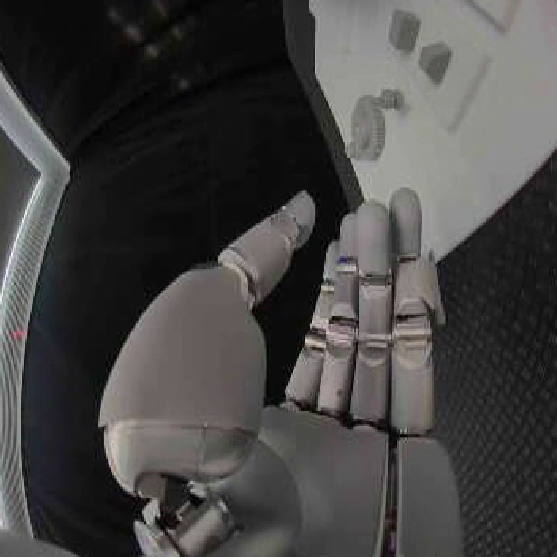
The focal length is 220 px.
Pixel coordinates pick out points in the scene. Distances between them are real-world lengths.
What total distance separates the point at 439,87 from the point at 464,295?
4.43 inches

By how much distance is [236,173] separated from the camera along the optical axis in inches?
39.88

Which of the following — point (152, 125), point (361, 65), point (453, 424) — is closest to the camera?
point (453, 424)

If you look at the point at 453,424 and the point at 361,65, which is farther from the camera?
the point at 361,65

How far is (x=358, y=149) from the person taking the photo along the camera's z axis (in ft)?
0.74

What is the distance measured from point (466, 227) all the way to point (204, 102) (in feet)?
5.30

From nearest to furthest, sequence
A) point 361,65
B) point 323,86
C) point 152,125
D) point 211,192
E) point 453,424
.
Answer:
point 453,424 → point 361,65 → point 323,86 → point 211,192 → point 152,125

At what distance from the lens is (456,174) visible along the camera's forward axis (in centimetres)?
10.7

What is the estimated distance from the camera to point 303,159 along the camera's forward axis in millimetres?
990

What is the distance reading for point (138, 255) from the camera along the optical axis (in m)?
0.95

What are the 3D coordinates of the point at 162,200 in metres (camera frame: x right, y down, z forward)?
(-0.630, -0.345, 1.045)

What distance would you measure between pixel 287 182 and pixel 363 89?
2.568 feet

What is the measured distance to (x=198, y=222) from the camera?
957 mm

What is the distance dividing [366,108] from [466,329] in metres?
0.19

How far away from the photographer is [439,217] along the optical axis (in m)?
0.14

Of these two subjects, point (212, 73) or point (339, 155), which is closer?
point (339, 155)

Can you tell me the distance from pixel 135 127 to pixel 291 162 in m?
1.36

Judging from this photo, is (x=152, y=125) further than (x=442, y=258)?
Yes

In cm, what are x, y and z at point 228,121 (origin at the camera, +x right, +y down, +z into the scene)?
(-29.5, -75.9, 114.8)

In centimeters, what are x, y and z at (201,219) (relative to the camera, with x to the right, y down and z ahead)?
(-35.9, -22.5, 96.0)

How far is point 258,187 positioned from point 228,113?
0.57 meters

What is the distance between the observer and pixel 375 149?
199mm

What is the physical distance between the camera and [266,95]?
118.2cm
